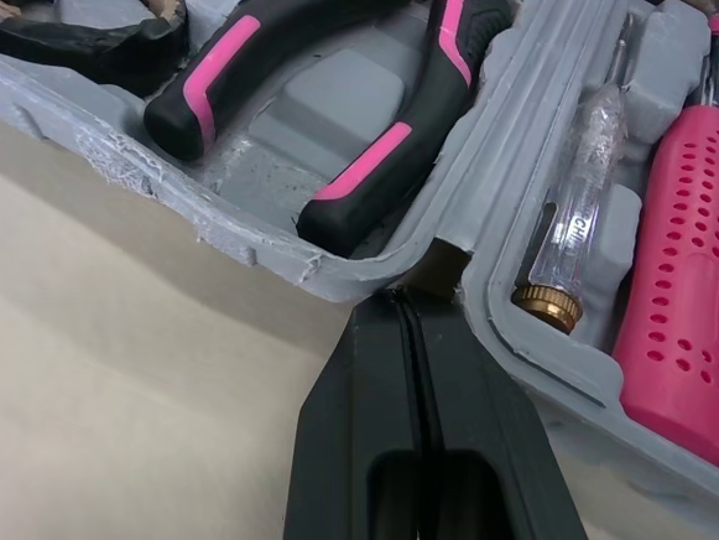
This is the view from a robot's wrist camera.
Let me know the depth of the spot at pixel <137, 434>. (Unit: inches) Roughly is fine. 3 in
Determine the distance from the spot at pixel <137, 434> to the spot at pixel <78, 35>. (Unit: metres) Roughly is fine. 0.08 m
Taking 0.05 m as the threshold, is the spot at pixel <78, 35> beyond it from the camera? Yes
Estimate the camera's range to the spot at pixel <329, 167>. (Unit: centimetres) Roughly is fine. 11 cm
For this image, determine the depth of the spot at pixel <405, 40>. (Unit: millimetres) 131 mm
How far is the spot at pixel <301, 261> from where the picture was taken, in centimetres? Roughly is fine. 9 cm
